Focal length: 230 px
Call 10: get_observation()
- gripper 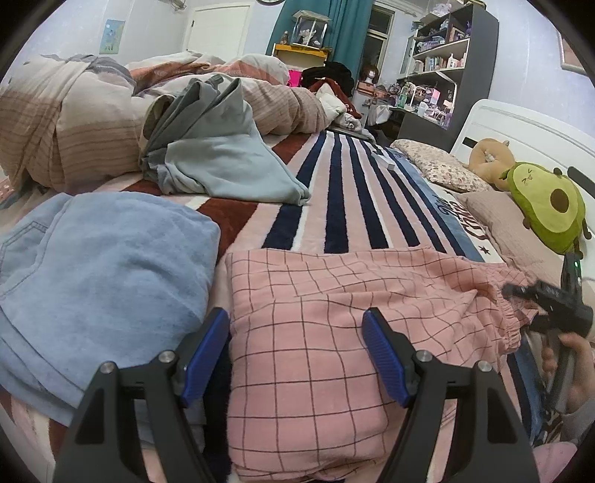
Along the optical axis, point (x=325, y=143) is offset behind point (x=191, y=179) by 0.525 m.
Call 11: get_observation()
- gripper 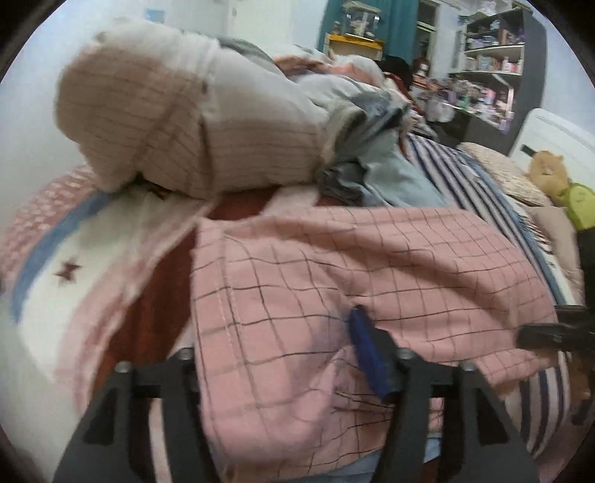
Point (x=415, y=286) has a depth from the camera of 0.125 m.
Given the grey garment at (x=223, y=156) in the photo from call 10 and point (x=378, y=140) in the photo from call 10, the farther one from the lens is point (x=378, y=140) in the photo from call 10.
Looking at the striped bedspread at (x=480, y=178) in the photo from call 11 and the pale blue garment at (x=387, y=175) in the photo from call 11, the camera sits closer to the pale blue garment.
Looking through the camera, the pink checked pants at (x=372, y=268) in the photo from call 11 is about 0.135 m away.
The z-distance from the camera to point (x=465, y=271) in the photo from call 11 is 0.119 m.
